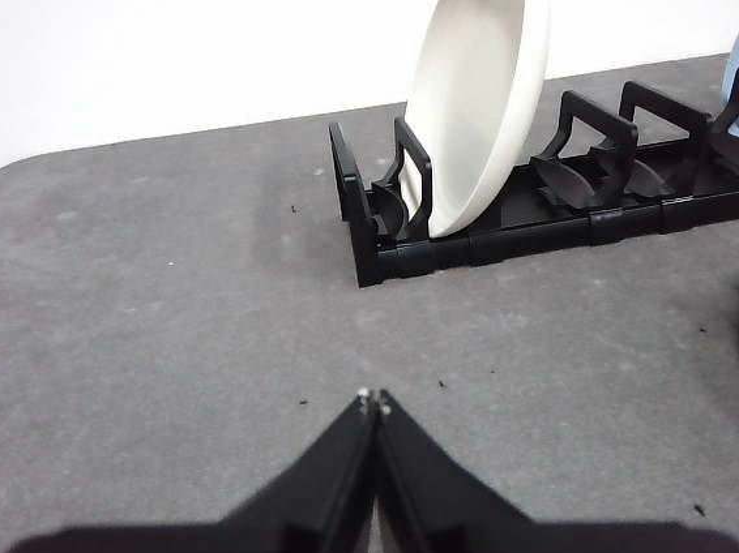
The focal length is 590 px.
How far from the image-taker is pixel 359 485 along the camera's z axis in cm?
9.9

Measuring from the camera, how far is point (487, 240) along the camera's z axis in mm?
401

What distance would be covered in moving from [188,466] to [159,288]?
0.579 ft

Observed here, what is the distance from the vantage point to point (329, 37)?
717 mm

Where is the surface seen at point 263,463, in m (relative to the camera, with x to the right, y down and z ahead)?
(-0.050, 0.088, 0.277)

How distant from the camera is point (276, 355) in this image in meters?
0.345

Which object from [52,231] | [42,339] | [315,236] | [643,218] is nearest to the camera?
[42,339]

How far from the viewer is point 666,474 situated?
24.9 centimetres

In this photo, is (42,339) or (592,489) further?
(42,339)

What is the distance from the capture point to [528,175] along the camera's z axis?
495mm

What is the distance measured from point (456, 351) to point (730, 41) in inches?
29.16

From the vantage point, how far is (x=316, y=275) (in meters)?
0.417

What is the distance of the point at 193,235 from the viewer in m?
0.492

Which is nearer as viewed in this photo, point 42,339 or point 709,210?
point 42,339

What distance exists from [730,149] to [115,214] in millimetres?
525

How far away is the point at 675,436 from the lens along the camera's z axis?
0.869 ft

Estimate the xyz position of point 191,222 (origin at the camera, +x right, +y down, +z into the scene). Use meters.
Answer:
(-0.153, -0.047, 0.513)

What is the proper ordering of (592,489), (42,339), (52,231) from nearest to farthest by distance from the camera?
(592,489)
(42,339)
(52,231)

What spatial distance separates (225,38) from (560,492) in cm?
63.3

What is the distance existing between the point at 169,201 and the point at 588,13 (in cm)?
57.1

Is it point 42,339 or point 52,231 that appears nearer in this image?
point 42,339

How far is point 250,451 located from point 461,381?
4.43 inches

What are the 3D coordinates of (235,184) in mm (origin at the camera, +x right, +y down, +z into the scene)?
(-129, -89, 577)
